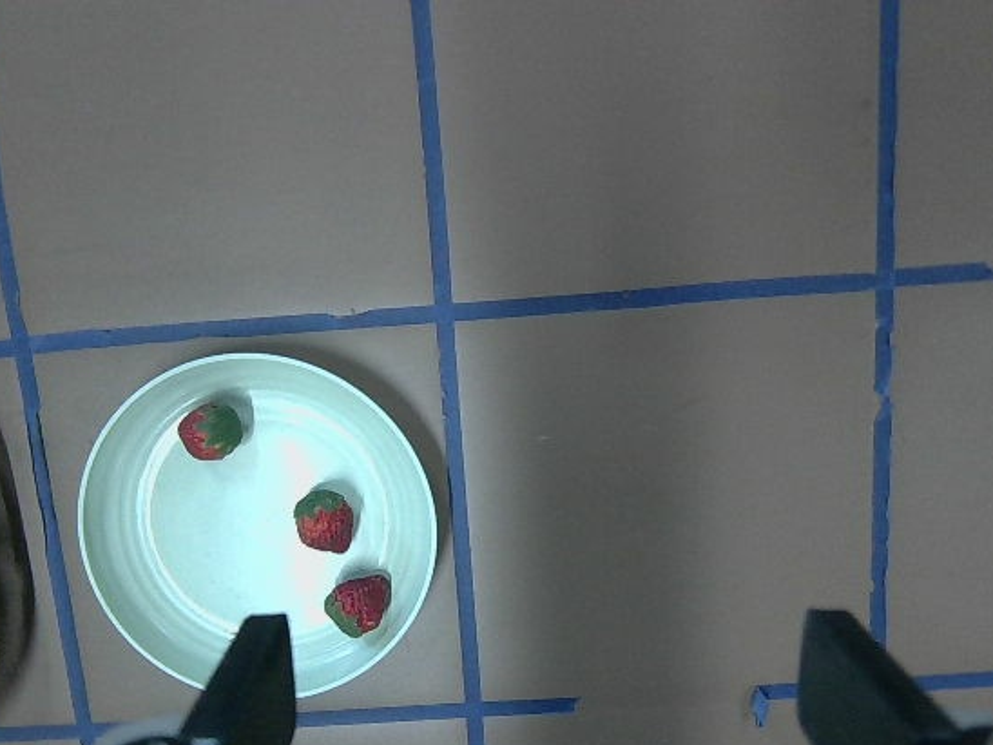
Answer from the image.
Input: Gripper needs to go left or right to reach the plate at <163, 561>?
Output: left
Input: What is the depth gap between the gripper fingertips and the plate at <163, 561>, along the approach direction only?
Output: 0.306 meters
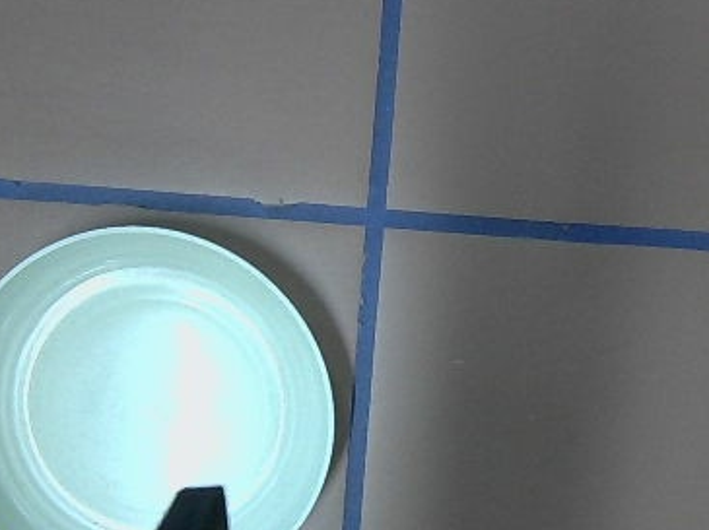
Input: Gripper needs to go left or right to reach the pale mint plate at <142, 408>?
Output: left
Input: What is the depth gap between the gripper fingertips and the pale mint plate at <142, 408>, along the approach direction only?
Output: 0.308 meters
